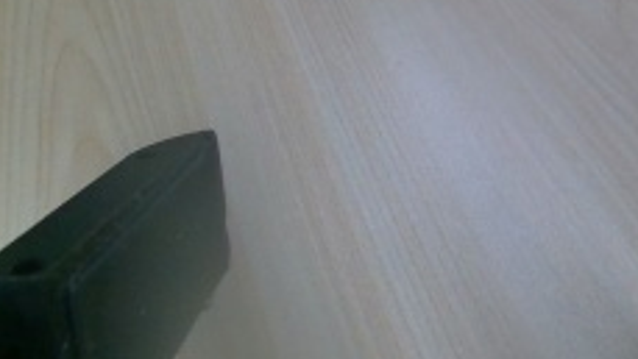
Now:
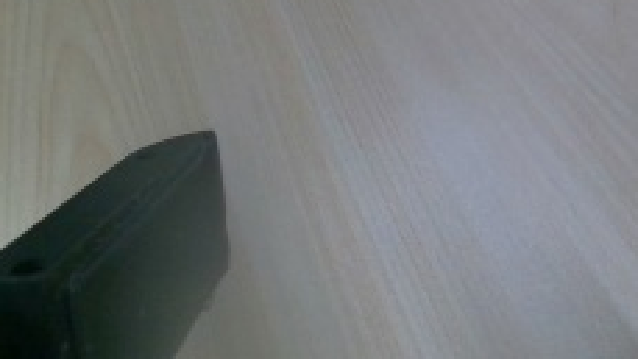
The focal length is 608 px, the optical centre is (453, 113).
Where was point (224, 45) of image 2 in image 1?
[224, 44]
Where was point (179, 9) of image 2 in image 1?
[179, 8]
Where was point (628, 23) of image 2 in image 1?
[631, 18]
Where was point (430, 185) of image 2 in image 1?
[431, 183]
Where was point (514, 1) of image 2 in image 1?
out of view
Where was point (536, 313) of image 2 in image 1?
[538, 313]
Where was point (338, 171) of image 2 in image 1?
[338, 170]
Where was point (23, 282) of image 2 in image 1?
on the gripper
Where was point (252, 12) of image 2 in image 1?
[252, 10]
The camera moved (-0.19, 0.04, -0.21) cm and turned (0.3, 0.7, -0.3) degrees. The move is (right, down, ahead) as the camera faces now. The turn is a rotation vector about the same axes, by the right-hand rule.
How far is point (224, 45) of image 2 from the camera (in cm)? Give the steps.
Same point in image 1: (224, 44)
Lens distortion: small
Without the rotation = (224, 44) rotated by (-0.3, -0.7, 0.3) degrees = (216, 46)
Parallax in x = 216 - 224 = -8 px, too small to triangulate
Depth by eye ~ 20.3 cm
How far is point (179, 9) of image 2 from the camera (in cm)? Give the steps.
Same point in image 1: (179, 8)
Lens distortion: small
Without the rotation = (179, 8) rotated by (-0.3, -0.7, 0.3) degrees = (171, 9)
Parallax in x = 171 - 179 = -8 px, too small to triangulate
Depth by eye ~ 21.4 cm
